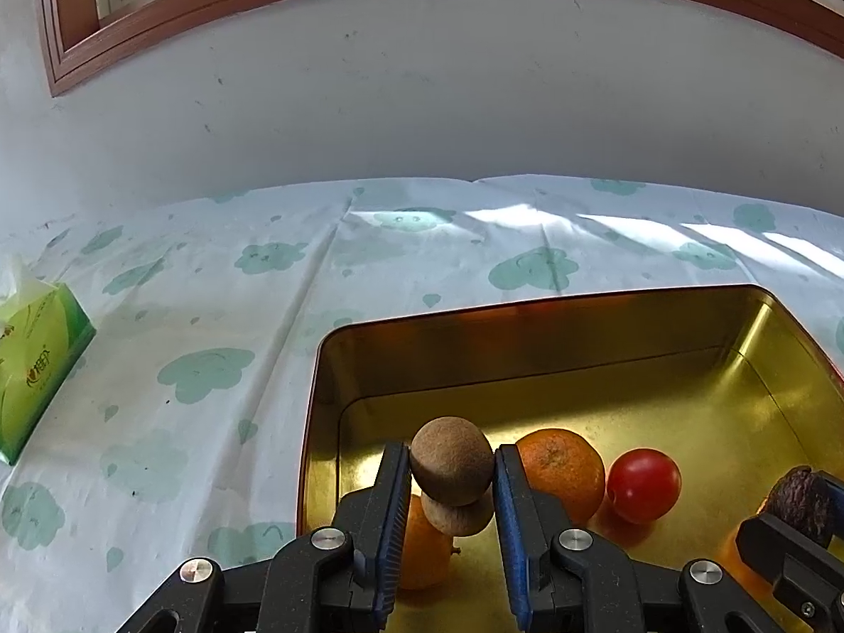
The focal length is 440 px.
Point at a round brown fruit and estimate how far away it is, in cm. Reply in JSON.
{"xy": [451, 463], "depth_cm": 10.8}
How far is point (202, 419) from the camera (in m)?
0.207
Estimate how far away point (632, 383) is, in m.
0.215
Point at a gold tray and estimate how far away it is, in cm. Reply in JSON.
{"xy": [796, 352], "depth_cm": 17.4}
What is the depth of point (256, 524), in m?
0.166
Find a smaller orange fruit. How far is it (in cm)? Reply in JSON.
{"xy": [424, 554], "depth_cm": 13.5}
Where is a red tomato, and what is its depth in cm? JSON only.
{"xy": [644, 484], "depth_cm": 14.9}
